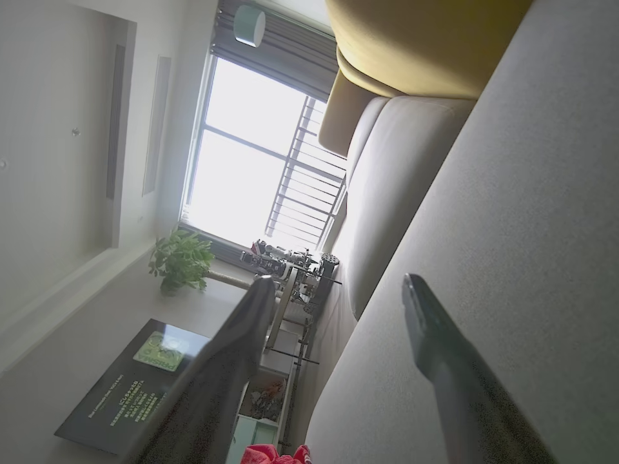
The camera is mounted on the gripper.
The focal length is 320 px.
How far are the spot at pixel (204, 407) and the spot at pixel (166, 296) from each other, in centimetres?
398.0

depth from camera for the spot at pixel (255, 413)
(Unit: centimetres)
261.1

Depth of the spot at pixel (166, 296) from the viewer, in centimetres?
365.0

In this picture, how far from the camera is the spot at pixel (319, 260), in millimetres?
3481

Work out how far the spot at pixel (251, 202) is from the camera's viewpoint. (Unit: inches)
176.8

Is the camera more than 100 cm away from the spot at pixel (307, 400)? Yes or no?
yes

